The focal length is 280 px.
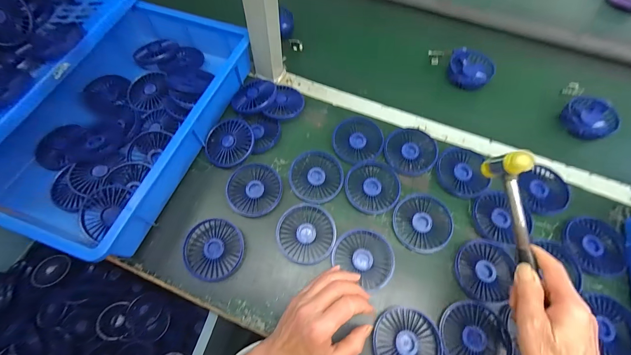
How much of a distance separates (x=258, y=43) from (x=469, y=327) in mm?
538

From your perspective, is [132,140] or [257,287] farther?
[132,140]

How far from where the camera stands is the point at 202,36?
1.808ft

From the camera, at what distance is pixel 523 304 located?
0.935 feet

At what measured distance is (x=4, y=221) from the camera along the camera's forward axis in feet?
1.275

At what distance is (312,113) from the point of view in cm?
51.6

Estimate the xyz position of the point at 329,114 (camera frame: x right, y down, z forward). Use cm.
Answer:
(2.7, -11.7, 52.0)

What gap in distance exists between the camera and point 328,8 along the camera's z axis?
2.428 feet

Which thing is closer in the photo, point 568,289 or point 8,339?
point 568,289

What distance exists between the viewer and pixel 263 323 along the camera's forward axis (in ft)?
1.244

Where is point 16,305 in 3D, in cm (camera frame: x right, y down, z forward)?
(-79.9, 34.1, 74.0)

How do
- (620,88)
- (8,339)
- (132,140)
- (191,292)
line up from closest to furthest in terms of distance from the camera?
(191,292) → (132,140) → (620,88) → (8,339)

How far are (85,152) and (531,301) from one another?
640 millimetres

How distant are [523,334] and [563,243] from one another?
22.6 cm

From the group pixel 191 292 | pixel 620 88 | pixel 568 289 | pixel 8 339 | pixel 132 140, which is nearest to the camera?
pixel 568 289

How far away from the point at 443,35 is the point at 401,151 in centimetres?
50.3

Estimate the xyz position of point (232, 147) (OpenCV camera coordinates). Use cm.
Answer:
(-14.0, -5.0, 46.6)

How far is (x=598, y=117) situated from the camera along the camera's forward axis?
53.4 cm

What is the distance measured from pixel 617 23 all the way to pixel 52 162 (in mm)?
1324

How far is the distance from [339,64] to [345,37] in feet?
0.240

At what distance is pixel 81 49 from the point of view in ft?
1.591

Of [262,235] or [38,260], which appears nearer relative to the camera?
[262,235]

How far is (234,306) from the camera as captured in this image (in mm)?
386
